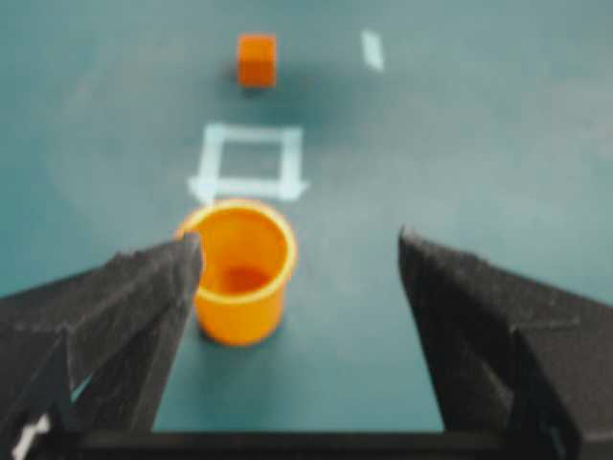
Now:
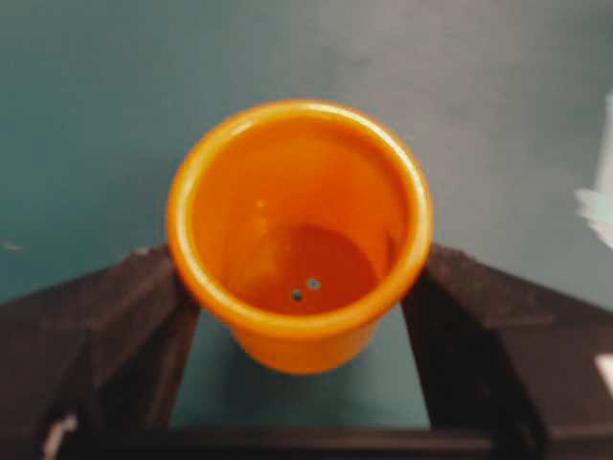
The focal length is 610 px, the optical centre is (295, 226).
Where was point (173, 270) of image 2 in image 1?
on the gripper
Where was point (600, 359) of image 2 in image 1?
moved
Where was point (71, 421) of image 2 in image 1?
on the gripper
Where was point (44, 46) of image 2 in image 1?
out of view
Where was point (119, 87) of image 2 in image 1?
out of view
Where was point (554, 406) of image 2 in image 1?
on the gripper
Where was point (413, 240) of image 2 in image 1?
moved
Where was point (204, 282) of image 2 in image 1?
moved
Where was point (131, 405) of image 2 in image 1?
on the gripper
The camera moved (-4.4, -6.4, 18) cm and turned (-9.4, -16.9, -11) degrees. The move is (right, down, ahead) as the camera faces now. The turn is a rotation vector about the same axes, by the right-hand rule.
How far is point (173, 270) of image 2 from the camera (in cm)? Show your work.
Same point in image 1: it moves with the camera, so can't triangulate
Depth by eye ≈ 13.4 cm
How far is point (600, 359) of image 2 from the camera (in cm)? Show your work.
Same point in image 1: it moved, so can't triangulate
Depth by eye ≈ 8.8 cm
